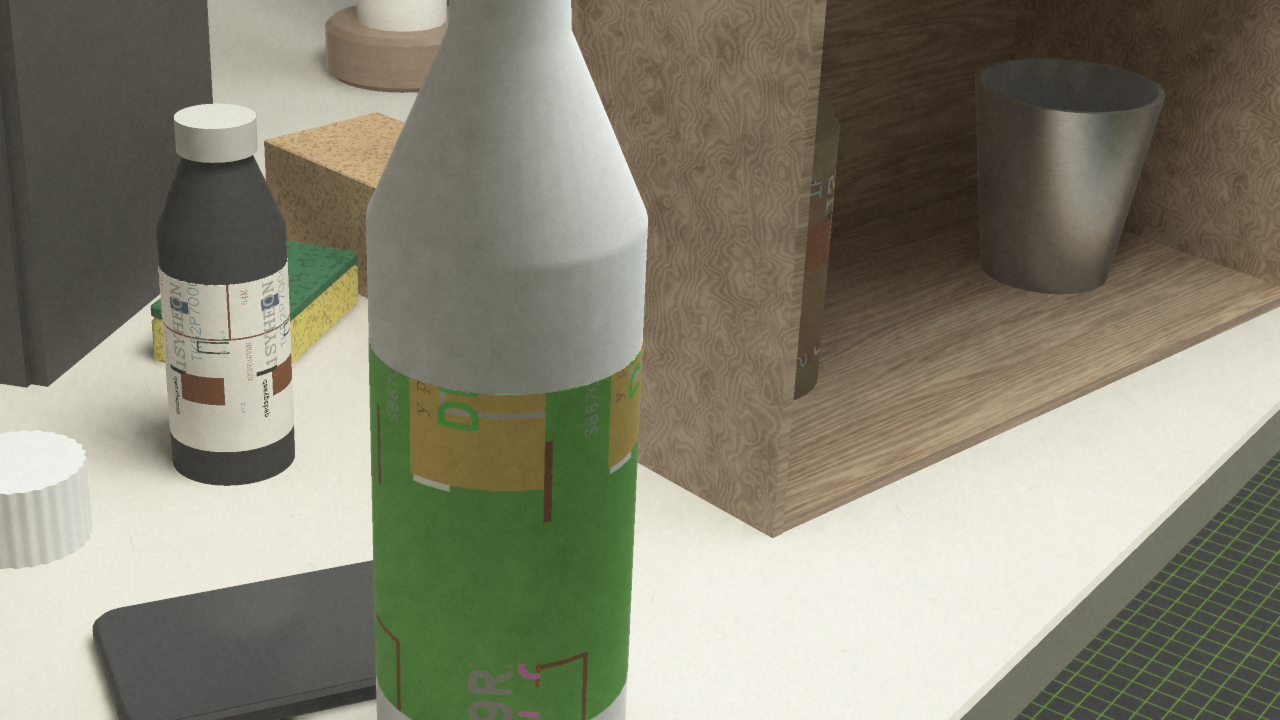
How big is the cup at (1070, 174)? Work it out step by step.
Physical size ~ 12.3 cm
Edges: (1070, 59), (1070, 293)
Size in the image = 293 - 59 = 234 px
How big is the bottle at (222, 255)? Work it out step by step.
Physical size ~ 14.9 cm
Edges: (213, 104), (236, 485)
Size in the image = sqrt((236 - 213)**2 + (485 - 104)**2) = 382 px
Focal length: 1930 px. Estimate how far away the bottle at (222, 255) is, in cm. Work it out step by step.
Depth = focal length * physical size / size in the image = 1930 * 14.9 / 382 = 75.3 cm
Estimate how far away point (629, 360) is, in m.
0.523
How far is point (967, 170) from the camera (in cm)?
107.0
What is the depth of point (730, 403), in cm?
73.5
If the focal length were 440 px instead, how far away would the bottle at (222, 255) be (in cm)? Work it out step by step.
Depth = focal length * physical size / size in the image = 440 * 14.9 / 382 = 17.2 cm
